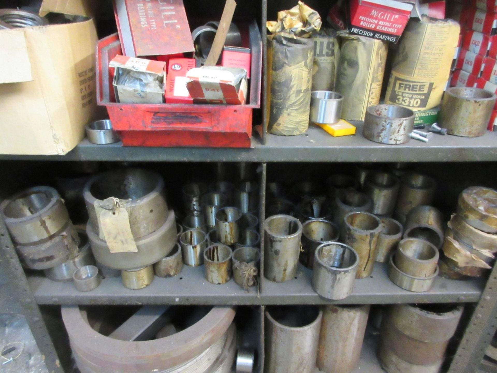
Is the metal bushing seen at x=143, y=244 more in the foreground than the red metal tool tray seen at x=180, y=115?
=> no
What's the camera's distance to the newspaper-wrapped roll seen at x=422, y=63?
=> 92.0 cm
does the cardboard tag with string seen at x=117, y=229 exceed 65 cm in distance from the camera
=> yes
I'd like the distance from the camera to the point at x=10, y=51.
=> 73.5 cm
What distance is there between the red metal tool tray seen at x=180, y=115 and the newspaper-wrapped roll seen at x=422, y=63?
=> 47.4 cm
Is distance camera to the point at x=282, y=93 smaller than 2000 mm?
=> yes
